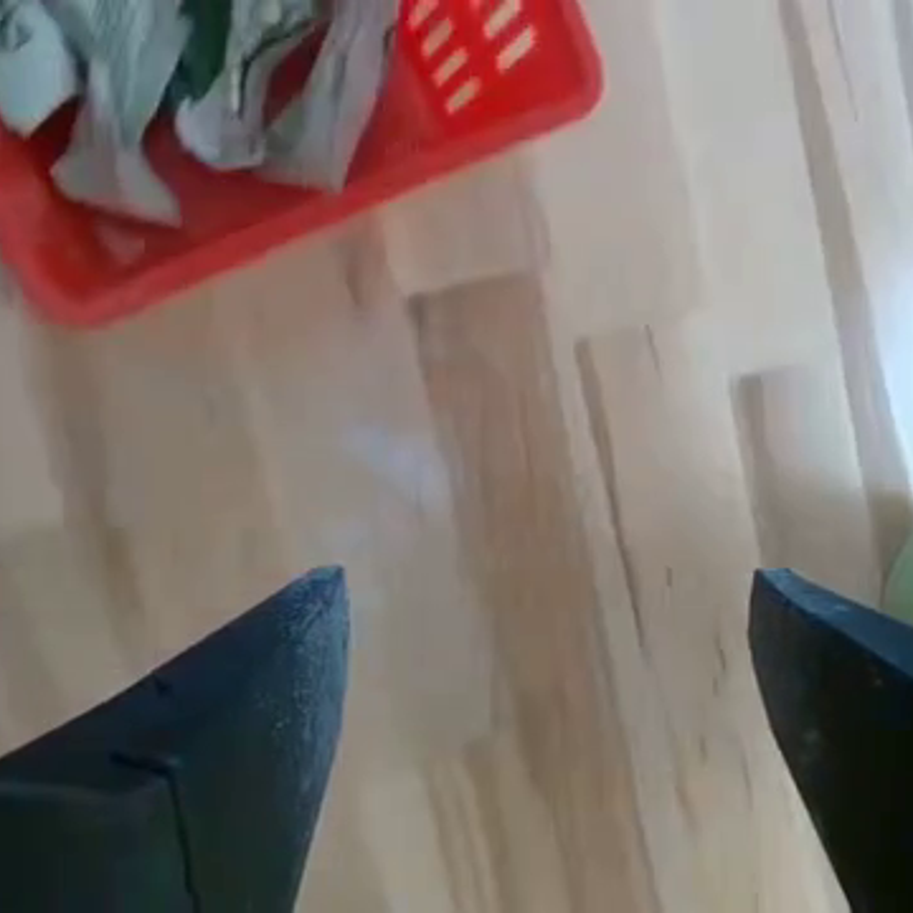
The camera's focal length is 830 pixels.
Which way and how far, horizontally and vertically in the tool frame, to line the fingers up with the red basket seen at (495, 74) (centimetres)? left by 0.8, up by 7.2
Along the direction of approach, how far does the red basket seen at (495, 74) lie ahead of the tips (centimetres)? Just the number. 10.4
